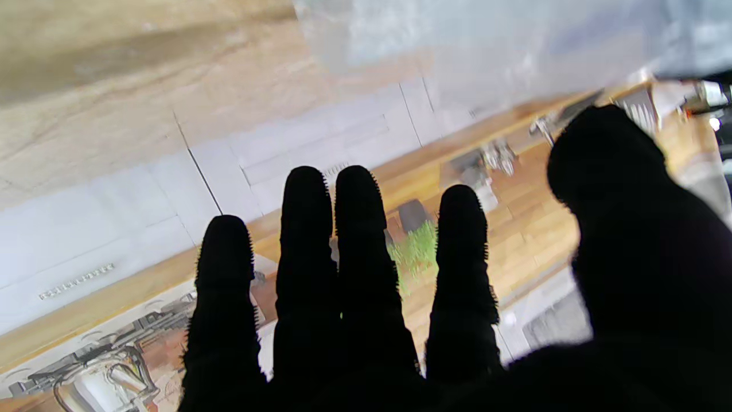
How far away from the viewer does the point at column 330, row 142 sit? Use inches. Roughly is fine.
20 inches
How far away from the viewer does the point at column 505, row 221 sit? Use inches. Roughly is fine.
24 inches
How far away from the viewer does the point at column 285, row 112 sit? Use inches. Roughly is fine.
16 inches
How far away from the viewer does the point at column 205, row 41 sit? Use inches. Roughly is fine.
6 inches
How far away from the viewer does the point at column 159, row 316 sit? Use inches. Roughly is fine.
17 inches
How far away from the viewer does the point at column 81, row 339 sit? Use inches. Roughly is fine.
15 inches
